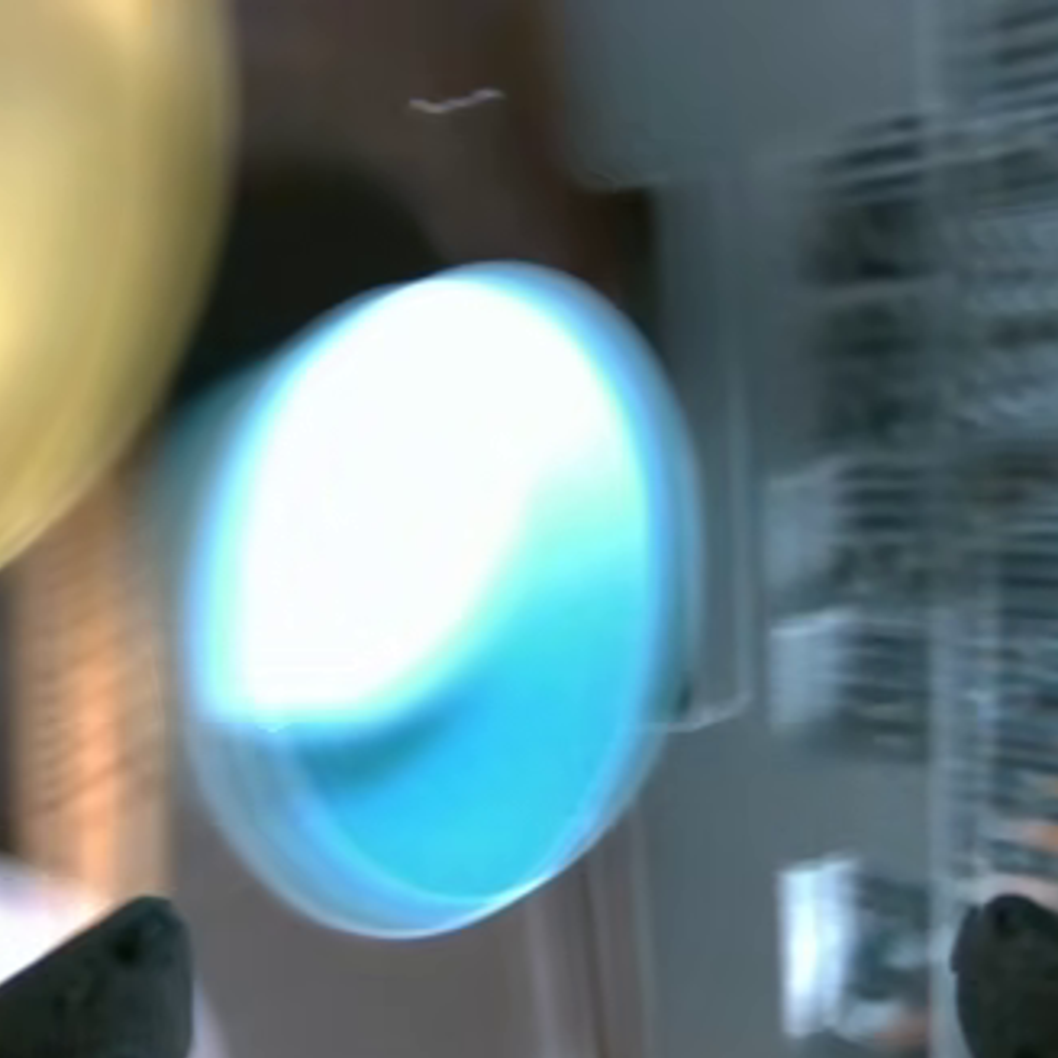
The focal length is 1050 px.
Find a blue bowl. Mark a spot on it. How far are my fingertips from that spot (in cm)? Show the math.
Where the fingertips would meet: at (562, 953), depth ≈ 9.5 cm
Blue bowl: at (430, 517), depth ≈ 24.0 cm
Ahead = object depth - fingertip depth = 24.0 - 9.5 = 14.5 cm
Right of the fingertips ≈ -3.2 cm
Down from the fingertips ≈ -4.9 cm
Total distance = √(ahead² + right² + down²) = √(14.5² + (-3.2)² + (-4.9)²) = 15.6 cm
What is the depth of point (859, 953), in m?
0.295
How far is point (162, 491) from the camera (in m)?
0.191
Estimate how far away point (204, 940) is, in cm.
20.5
